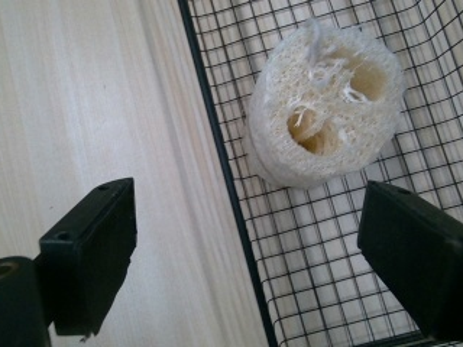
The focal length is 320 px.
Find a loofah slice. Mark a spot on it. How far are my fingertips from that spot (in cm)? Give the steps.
Where the fingertips would meet: pixel (241, 191), depth ≈ 11.2 cm
Loofah slice: pixel (326, 109), depth ≈ 12.8 cm
Forward = object depth − fingertip depth = 12.8 − 11.2 = 1.6 cm
Right of the fingertips ≈ 3.6 cm
Down from the fingertips ≈ -3.3 cm
Distance = √(forward² + right² + down²) = √(1.6² + 3.6² + (-3.3)²) = 5.1 cm
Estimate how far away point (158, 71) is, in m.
0.22
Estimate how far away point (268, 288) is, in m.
0.20
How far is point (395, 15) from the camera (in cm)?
20.8
